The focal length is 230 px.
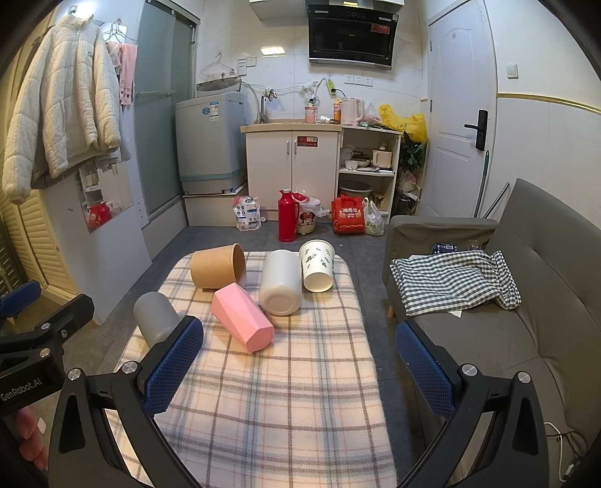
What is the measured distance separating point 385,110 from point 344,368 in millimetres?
2071

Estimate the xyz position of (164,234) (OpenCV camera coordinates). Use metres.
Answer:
(-1.051, -0.134, 1.578)

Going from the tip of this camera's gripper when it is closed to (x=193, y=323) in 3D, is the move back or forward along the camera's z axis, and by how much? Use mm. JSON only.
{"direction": "back", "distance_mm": 32}

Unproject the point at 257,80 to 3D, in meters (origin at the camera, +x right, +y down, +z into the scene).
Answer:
(-0.384, -1.558, 1.653)

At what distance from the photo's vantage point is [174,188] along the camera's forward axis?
1667 millimetres

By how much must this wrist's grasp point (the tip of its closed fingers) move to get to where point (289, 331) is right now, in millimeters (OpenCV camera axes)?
(-18, 89, 224)

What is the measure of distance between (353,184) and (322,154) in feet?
1.33

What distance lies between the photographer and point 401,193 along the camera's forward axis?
1.96 meters

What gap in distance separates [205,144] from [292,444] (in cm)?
182.9

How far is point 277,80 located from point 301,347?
2.15 meters

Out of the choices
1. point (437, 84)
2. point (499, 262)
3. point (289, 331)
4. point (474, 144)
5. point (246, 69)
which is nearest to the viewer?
point (289, 331)

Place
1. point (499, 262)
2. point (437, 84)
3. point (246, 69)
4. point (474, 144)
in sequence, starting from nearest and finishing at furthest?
point (499, 262) → point (474, 144) → point (437, 84) → point (246, 69)

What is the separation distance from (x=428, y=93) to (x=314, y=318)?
2.18 m

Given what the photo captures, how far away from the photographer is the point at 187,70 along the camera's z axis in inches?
56.33

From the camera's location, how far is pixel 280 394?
25.9cm

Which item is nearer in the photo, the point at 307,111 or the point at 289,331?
the point at 289,331

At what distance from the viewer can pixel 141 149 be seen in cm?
118.0

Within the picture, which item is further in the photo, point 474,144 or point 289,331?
point 474,144

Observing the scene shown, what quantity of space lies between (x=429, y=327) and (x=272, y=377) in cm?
52.7

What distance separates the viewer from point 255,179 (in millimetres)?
1762

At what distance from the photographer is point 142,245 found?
1269 mm

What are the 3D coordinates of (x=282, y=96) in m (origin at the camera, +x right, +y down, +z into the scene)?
(-0.161, -1.393, 1.732)

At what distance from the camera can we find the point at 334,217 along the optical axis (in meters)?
1.70

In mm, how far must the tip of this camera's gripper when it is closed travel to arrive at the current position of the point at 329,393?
200

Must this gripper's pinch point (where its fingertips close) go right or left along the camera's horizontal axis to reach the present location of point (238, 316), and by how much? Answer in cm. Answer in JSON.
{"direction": "left", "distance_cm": 8.7}

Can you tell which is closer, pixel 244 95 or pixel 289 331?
pixel 289 331

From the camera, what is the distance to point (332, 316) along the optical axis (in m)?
0.38
